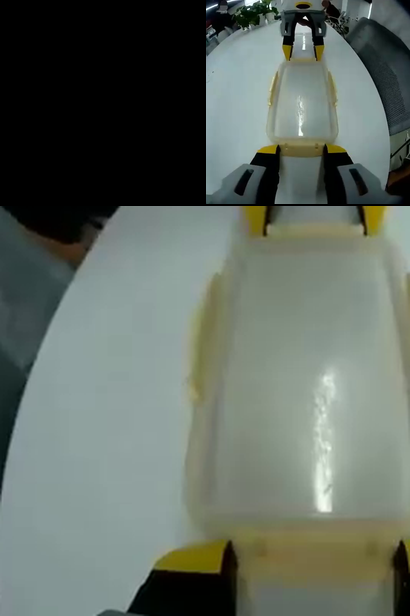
**Question:** What's the length of the vector from point <406, 417> to point <316, 599>, in meters? Reply in plain English.
**Answer:** The estimated distance from point <316, 599> to point <406, 417> is 0.090 metres.

**Question:** Quick check: how far is point <290, 612> from point <172, 219>, in meters? Reply in plain English.
**Answer:** As the crow flies, point <290, 612> to point <172, 219> is 0.278 metres.

**Question:** How much distance lies between point <349, 521> and point <278, 311>, point to point, in meters? Reply in plain English.
**Answer:** In the real scene, point <349, 521> and point <278, 311> are separated by 0.115 metres, point to point.

**Question:** What distance separates point <349, 521> from the camera, in meters? Reply in plain English.
**Answer:** Relative to the camera, point <349, 521> sits at a depth of 0.113 metres.

